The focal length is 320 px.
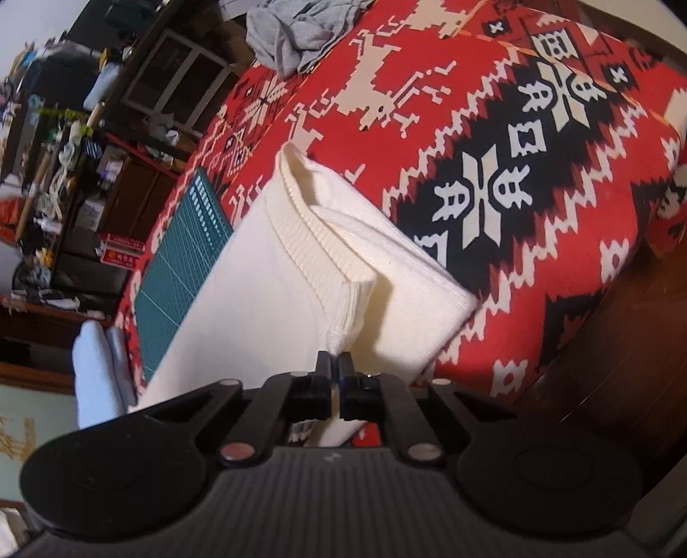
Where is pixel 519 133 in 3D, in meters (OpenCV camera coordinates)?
(0.111, -0.087, 0.149)

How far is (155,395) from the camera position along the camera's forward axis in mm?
353

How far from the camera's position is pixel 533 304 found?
0.439 feet

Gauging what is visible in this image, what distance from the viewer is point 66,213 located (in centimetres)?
124.4

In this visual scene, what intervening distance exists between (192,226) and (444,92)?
13.78 inches

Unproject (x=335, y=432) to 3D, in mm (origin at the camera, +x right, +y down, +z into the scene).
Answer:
(2, 84, 165)

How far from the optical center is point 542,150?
13.9cm

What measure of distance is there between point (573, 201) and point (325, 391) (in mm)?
150

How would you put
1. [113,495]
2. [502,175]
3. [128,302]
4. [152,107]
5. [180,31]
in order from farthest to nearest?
[152,107] → [180,31] → [128,302] → [502,175] → [113,495]

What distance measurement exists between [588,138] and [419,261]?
126mm

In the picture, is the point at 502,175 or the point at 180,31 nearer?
the point at 502,175

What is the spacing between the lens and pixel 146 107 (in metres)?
1.285

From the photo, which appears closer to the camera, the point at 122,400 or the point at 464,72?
the point at 464,72

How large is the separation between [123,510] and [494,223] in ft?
0.605

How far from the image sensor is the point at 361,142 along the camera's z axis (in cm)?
23.0

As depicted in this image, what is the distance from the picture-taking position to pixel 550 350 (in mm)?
124

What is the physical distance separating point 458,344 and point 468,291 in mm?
28

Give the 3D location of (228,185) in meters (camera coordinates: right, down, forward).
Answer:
(-0.124, -0.116, 0.360)

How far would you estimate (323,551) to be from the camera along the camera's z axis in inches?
1.26

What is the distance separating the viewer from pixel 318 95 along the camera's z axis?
28.3 centimetres

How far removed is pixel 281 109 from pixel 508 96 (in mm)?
253

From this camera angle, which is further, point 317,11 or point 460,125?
point 317,11

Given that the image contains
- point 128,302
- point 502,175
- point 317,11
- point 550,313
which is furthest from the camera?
point 128,302
